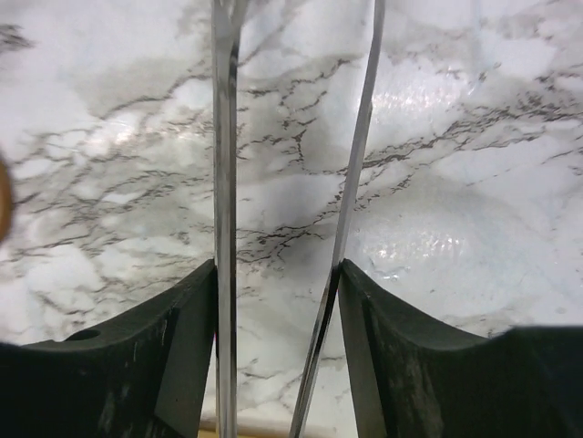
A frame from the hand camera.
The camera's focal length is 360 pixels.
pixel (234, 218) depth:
18.5 centimeters
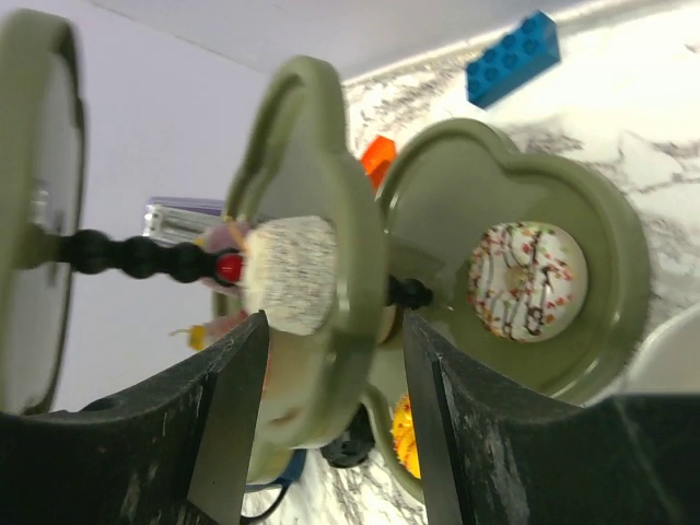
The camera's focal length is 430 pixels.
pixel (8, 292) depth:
13.0 centimeters
